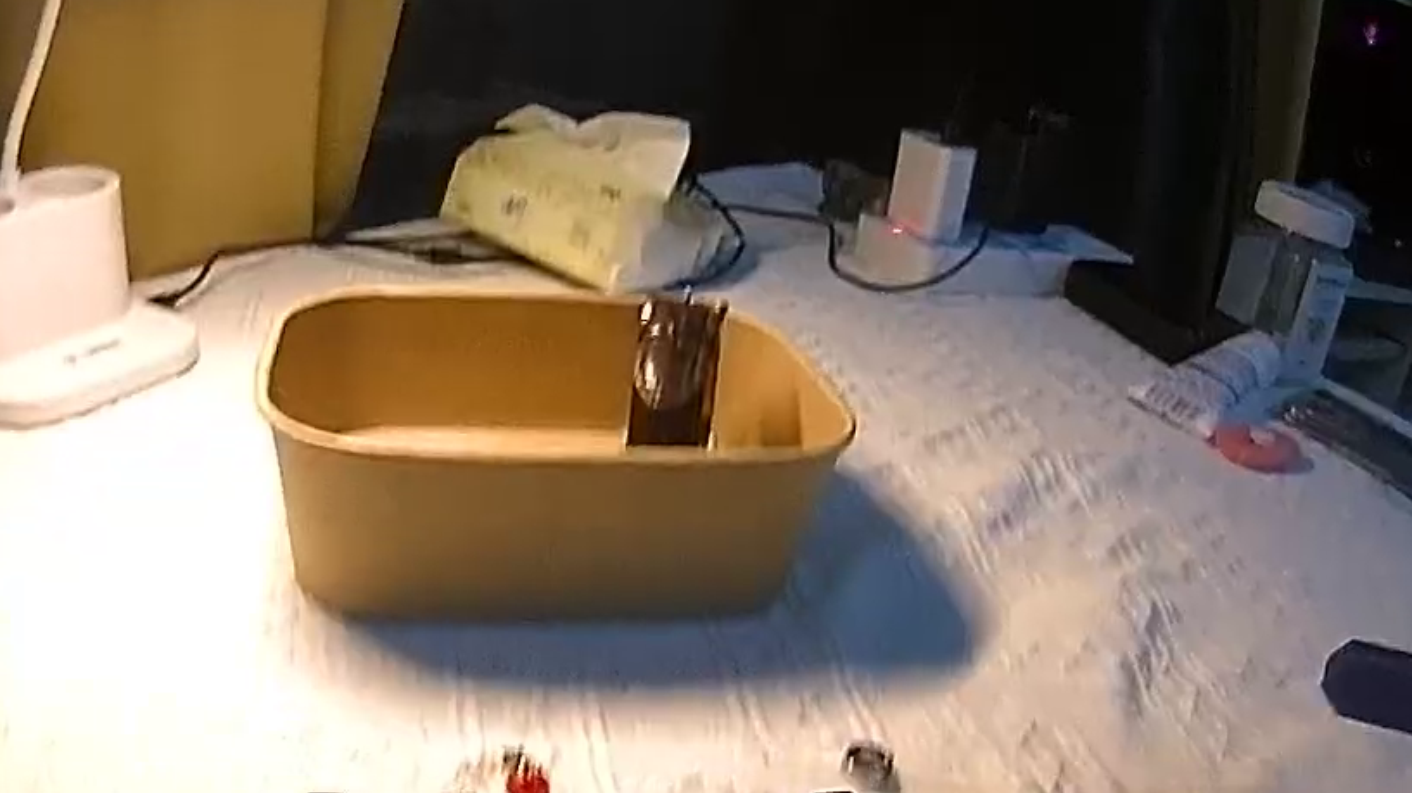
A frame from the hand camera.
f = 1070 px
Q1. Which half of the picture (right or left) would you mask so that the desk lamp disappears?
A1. Left.

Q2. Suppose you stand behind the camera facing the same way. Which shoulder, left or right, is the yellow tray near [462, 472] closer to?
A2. Left.

